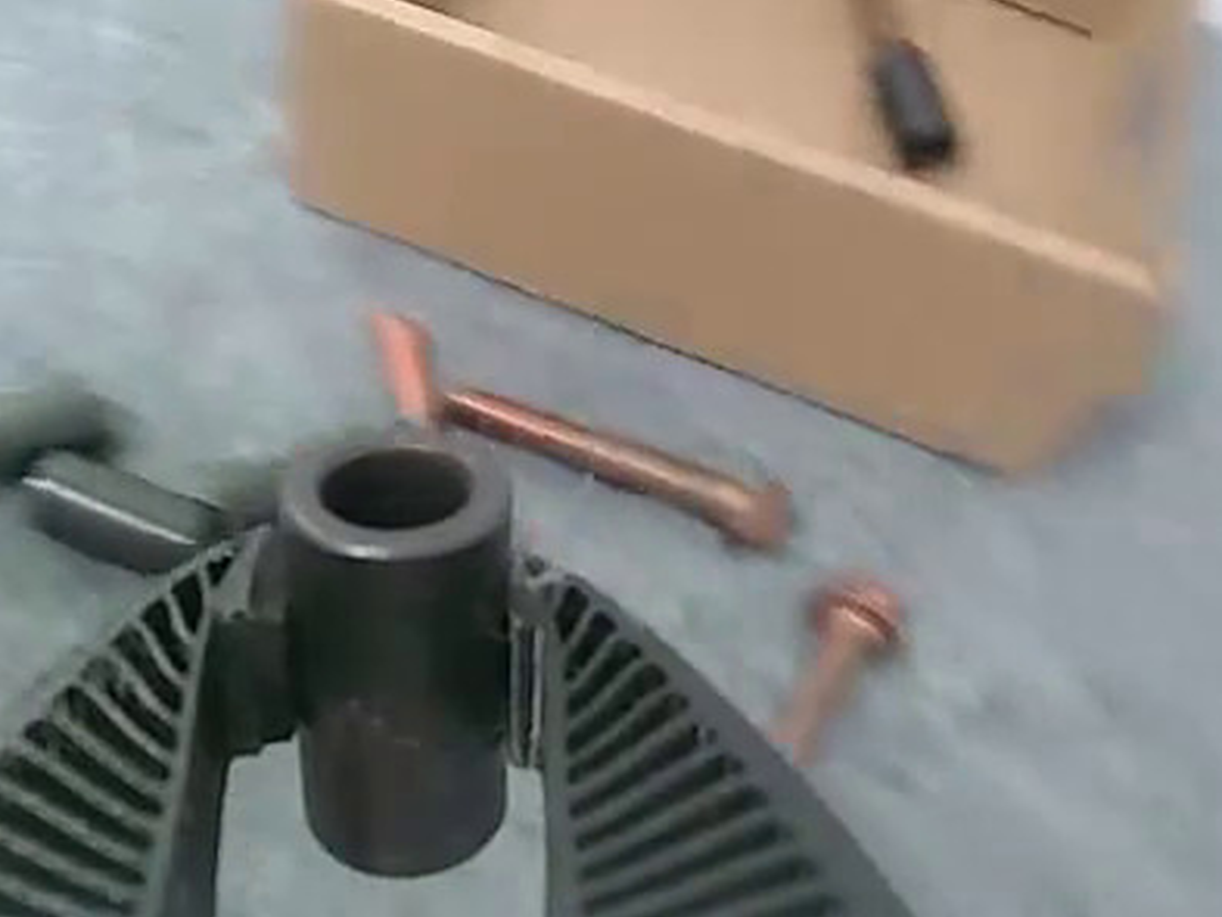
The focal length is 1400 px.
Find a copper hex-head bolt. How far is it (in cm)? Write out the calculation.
Pixel: (856, 610)
Opposite edges: (777, 723), (882, 588)
Size in pixels = √((882 - 777)² + (723 - 588)²) = 171 px
True size ≈ 3.5 cm
Depth = focal length · true size / size in pixels = 1400 · 3.5 / 171 = 28.7 cm
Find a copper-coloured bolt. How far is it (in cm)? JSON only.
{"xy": [399, 337], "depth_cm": 31.9}
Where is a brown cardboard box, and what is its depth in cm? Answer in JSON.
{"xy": [579, 79], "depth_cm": 28.8}
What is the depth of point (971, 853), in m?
0.27
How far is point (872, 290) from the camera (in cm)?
29.5
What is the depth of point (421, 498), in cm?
13.1
